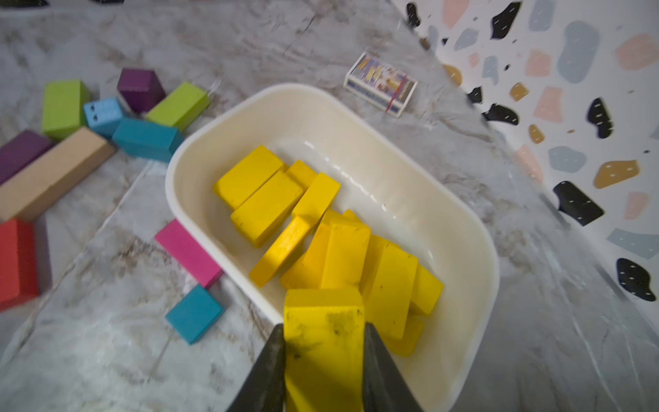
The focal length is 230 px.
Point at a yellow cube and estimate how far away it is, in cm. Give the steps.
Position in the image: (264, 210)
Endpoints: (242, 234), (292, 179)
Size in pixels = sqrt((292 - 242)^2 + (234 - 179)^2) = 74 px
Actual size: about 6.1 cm
Depth = focal length * actual size / size in pixels = 230 * 6.1 / 74 = 19.0 cm
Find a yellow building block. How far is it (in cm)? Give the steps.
Position in the image: (323, 313)
Endpoints: (285, 350), (363, 350)
Size in pixels = 363 - 285 = 78 px
Actual size: about 2.8 cm
Depth = focal length * actual size / size in pixels = 230 * 2.8 / 78 = 8.3 cm
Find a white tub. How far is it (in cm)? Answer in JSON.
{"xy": [293, 119], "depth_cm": 23.7}
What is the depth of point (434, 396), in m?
0.14
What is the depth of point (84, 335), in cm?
17.1
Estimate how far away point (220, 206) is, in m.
0.21
